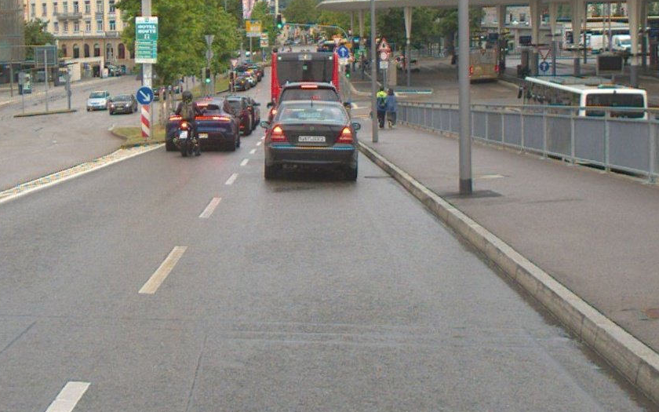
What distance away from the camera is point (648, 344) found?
7432mm

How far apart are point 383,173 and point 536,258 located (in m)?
13.6

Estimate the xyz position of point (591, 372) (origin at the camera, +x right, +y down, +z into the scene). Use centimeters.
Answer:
(144, 87, 735)

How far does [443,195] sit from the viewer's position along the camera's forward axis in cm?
1723

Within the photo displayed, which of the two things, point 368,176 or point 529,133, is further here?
point 529,133

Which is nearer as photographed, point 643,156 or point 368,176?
point 643,156

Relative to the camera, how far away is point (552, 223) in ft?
44.4

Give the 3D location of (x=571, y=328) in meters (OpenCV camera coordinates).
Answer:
(1.60, 0.77, 8.80)

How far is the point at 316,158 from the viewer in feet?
73.5

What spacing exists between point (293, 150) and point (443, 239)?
899 centimetres

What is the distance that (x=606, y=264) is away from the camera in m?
10.6

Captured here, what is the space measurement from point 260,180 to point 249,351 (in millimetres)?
14774

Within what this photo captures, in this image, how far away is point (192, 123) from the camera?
3184cm

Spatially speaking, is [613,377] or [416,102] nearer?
[613,377]

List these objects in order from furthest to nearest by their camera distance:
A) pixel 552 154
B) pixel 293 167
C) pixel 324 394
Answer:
pixel 552 154, pixel 293 167, pixel 324 394

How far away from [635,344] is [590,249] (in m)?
4.06

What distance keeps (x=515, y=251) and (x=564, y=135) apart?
42.5 ft

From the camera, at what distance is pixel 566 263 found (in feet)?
35.3

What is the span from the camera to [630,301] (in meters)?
8.88

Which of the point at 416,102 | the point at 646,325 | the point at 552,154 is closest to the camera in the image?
the point at 646,325

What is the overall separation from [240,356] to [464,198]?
987 cm

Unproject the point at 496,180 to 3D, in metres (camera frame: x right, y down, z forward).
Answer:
(2.49, -0.37, 19.45)

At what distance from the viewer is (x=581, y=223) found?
13317 mm
